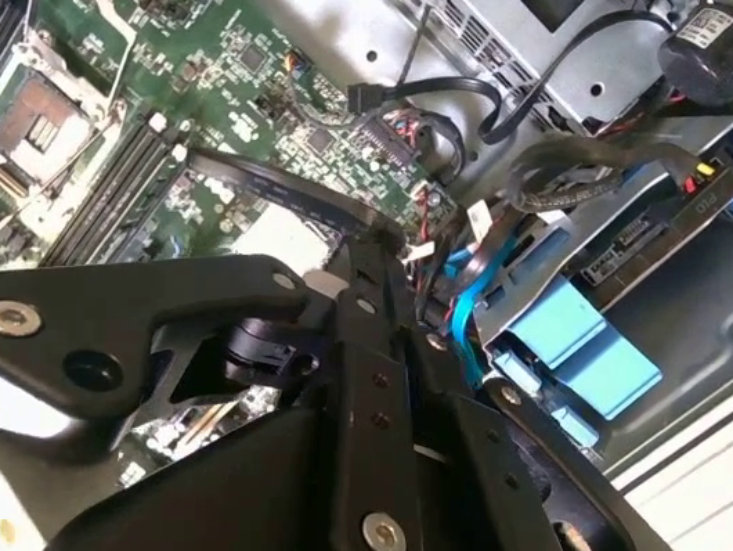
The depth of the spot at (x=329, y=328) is 4.3 in.
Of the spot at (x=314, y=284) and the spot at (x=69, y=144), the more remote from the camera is the spot at (x=69, y=144).
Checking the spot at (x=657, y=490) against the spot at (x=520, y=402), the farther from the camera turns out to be the spot at (x=657, y=490).
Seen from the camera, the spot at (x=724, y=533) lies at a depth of 15.2 in.
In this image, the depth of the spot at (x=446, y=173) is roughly 12.7 in.
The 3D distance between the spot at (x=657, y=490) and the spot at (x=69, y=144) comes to 17.9 in.
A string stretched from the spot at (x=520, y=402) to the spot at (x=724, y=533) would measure 15.1 in.
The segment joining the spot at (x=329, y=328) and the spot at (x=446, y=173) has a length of 9.1 in.
